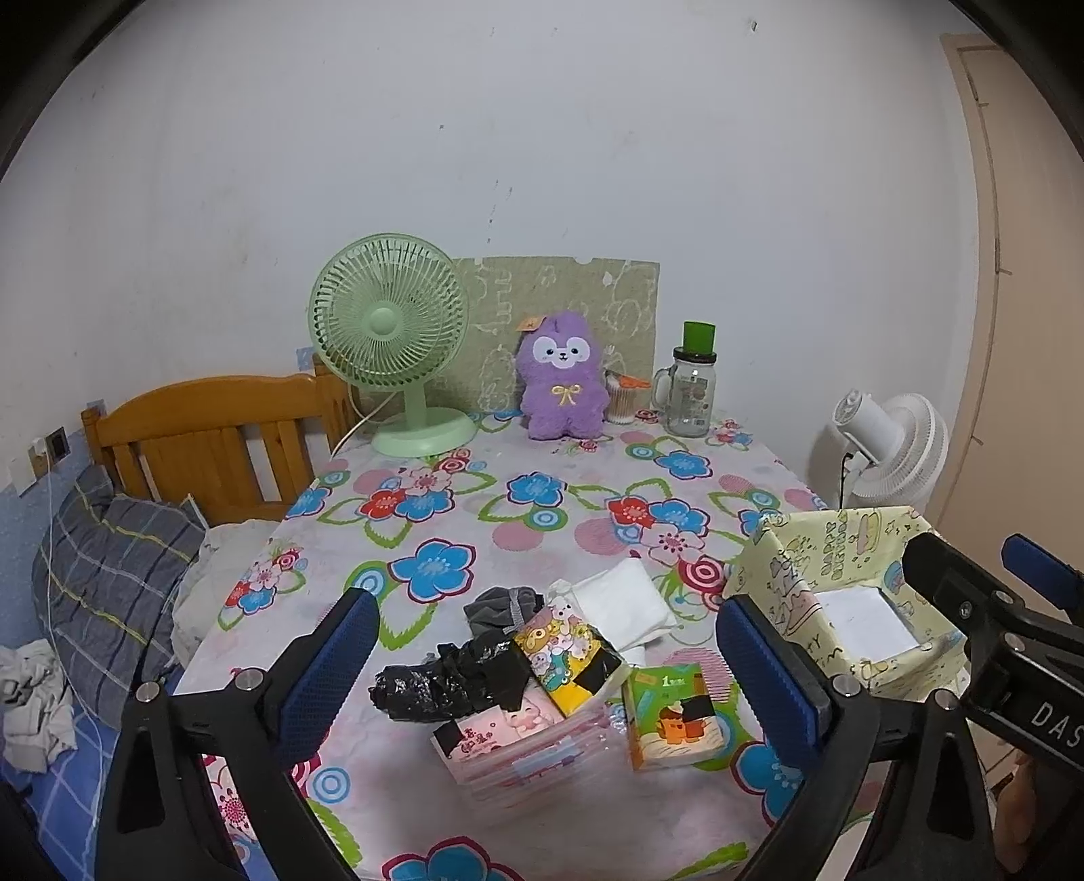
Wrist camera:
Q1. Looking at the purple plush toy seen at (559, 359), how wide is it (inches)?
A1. approximately 4.8 in

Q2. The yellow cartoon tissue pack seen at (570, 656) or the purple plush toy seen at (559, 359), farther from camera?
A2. the purple plush toy

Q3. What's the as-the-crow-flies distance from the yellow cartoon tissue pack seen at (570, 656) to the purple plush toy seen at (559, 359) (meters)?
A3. approximately 0.483 m

